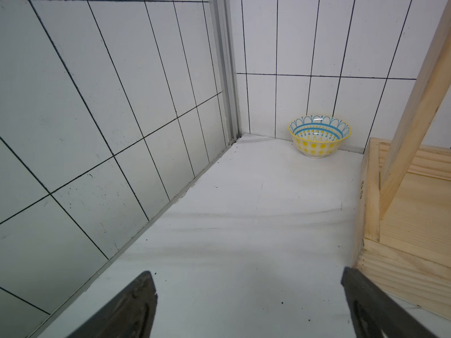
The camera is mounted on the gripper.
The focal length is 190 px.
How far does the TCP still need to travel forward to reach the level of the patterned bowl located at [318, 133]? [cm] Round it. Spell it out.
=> thirty-four centimetres
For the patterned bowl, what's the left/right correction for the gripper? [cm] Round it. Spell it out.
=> right by sixteen centimetres
